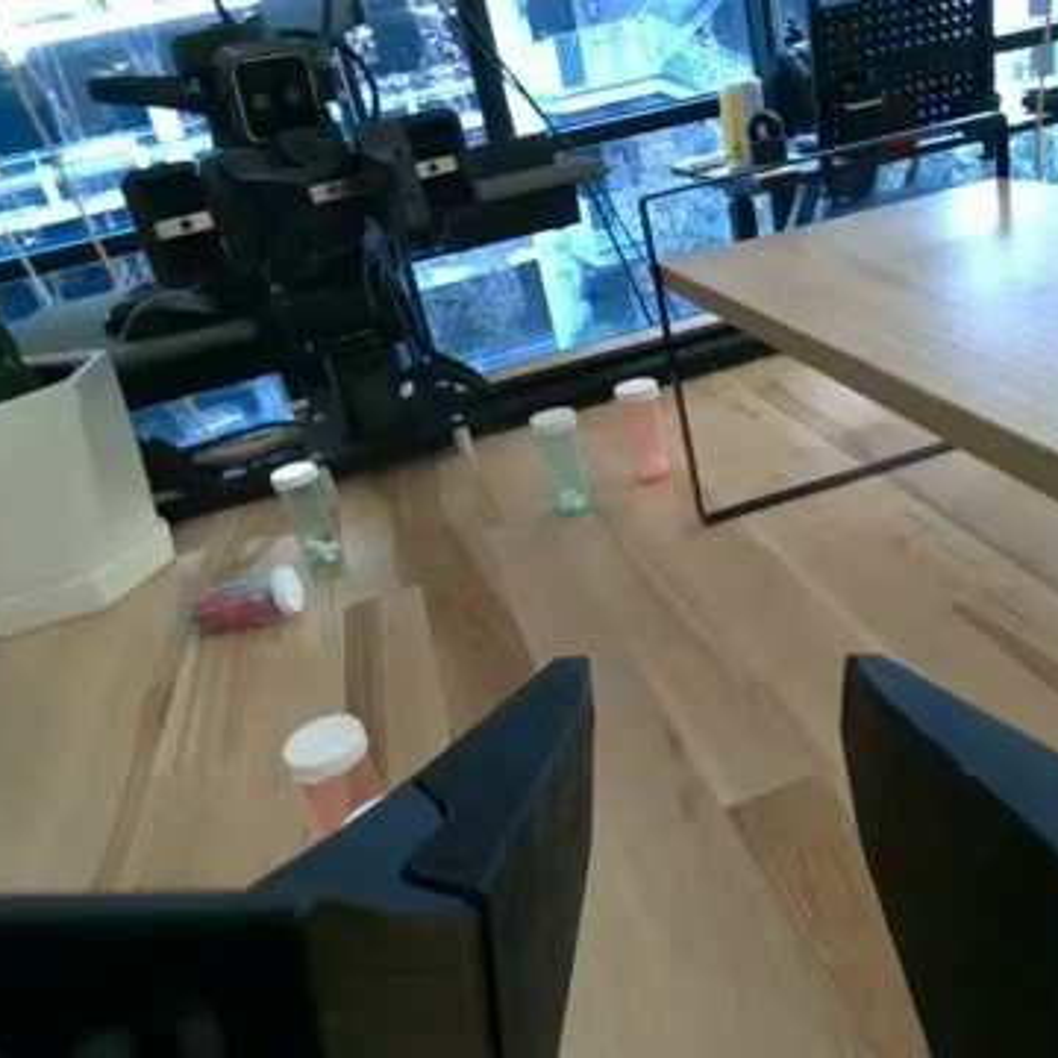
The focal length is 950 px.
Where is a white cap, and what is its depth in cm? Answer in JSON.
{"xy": [324, 747], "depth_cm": 30.4}
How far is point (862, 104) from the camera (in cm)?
221.2
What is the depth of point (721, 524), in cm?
53.1
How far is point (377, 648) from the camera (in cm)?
48.0
